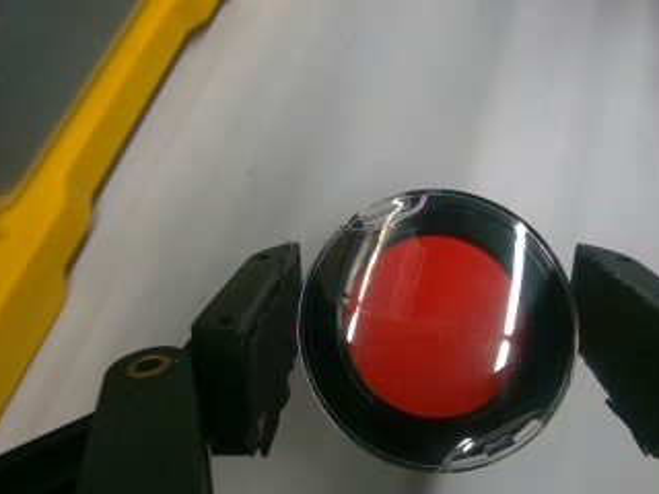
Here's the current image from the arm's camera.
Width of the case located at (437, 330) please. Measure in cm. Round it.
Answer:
5cm
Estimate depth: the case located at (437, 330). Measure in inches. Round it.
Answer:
3in
